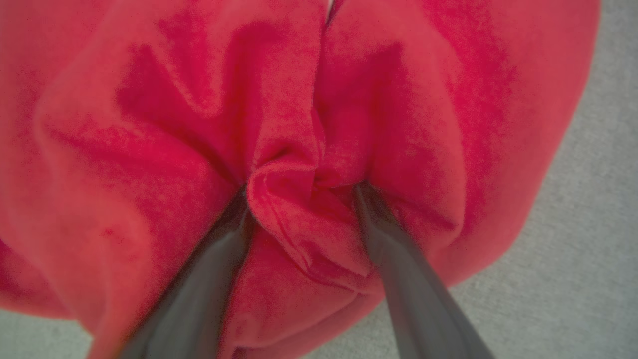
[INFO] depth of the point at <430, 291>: 6.1 centimetres
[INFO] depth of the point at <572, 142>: 8.8 centimetres
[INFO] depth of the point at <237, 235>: 7.8 centimetres
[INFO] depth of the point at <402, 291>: 6.5 centimetres
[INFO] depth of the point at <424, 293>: 6.1 centimetres
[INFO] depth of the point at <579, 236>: 9.1 centimetres
